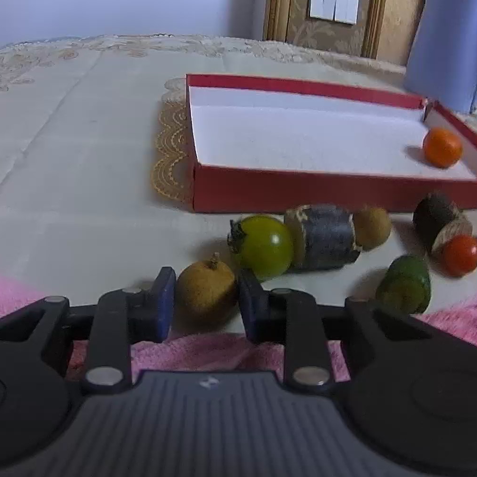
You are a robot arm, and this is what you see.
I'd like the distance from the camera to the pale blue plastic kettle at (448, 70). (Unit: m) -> approx. 0.470 metres
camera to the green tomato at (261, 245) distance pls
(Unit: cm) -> approx. 16.5 centimetres
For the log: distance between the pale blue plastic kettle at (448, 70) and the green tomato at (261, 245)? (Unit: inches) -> approx. 21.1 inches
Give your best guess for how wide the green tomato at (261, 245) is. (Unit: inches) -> approx. 1.2 inches
